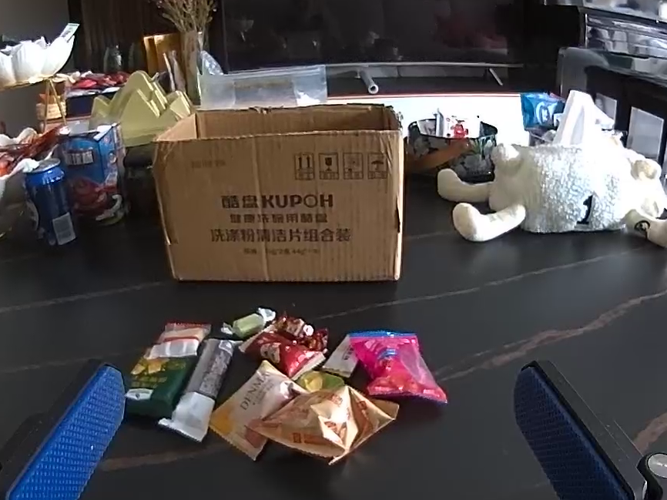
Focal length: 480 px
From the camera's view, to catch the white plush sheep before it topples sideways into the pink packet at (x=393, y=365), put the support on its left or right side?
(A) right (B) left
(B) left

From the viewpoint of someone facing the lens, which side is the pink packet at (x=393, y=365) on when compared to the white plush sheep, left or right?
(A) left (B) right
(B) right

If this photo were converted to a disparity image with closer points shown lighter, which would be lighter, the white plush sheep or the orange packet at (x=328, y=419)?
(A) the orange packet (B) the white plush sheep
(A) the orange packet

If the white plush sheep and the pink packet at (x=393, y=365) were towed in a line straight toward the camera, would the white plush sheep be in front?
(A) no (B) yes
(A) no

